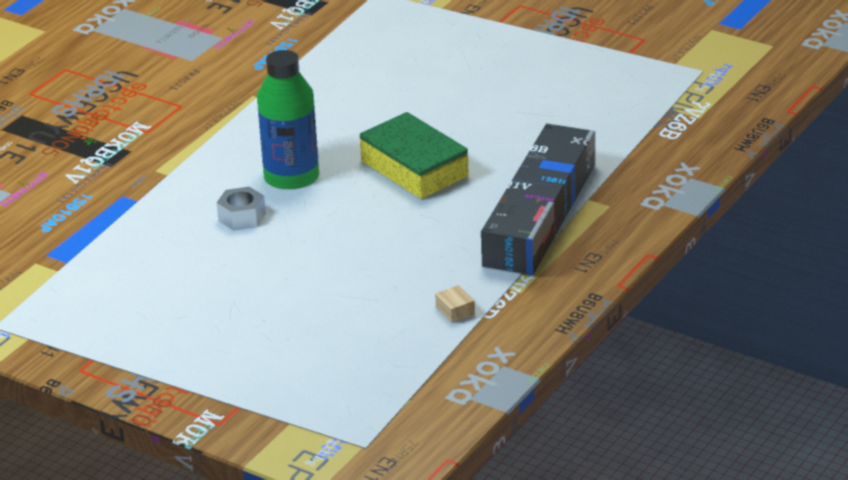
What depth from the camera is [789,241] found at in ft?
10.52

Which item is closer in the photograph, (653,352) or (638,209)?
(638,209)

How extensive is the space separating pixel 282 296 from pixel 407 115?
0.27 metres

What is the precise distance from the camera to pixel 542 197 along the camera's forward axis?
2.34 m

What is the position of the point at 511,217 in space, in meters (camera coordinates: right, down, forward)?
(0.077, -0.020, 2.313)

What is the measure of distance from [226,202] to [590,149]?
34.0 centimetres

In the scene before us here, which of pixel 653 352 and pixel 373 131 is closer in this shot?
pixel 373 131

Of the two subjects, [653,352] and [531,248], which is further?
[653,352]

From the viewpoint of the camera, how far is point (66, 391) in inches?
86.38

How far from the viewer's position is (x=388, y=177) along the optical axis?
96.13 inches

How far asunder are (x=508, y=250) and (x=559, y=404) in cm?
99.4

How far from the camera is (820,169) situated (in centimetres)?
312.3

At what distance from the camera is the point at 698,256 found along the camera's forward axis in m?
3.30

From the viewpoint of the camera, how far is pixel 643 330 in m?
3.39

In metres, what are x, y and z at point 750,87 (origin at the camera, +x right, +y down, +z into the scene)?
(0.320, -0.149, 2.559)

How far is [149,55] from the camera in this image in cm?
265.7

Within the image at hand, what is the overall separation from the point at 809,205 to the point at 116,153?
1.00 m
